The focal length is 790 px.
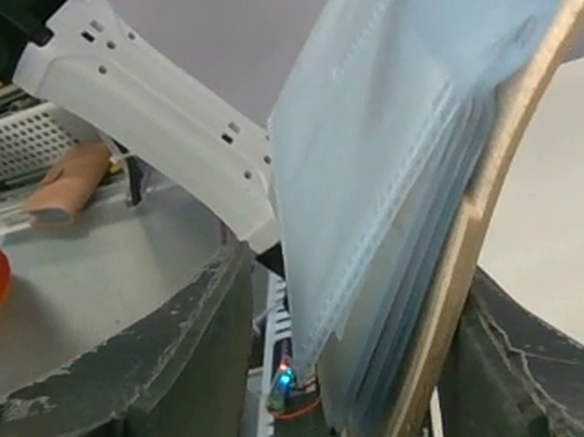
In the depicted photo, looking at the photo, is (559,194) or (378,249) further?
(559,194)

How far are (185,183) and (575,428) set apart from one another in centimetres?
45.3

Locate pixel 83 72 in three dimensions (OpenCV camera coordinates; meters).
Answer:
(-0.121, -0.086, 0.468)

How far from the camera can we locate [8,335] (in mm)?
794

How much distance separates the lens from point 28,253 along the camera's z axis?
88.0cm

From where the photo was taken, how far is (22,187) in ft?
3.227

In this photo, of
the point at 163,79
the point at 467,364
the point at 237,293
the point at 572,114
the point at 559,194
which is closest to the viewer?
the point at 467,364

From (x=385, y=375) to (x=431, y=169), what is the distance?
34mm

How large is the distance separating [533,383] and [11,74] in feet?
1.475

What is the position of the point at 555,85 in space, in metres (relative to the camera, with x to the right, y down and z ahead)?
(0.255, -0.129, 0.742)

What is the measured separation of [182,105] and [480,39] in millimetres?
410

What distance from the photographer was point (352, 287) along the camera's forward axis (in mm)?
115

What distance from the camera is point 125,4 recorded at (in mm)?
791

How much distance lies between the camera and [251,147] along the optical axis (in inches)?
20.00

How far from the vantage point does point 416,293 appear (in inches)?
4.32

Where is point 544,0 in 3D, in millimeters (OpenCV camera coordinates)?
(30, -26, 92)

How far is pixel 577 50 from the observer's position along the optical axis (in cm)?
79.8

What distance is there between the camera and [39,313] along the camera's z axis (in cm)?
80.0

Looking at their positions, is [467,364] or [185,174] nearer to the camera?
[467,364]

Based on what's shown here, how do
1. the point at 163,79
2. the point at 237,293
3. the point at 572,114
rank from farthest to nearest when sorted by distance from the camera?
the point at 572,114
the point at 163,79
the point at 237,293

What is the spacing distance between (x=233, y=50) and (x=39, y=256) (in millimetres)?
303

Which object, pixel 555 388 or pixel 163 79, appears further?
pixel 163 79
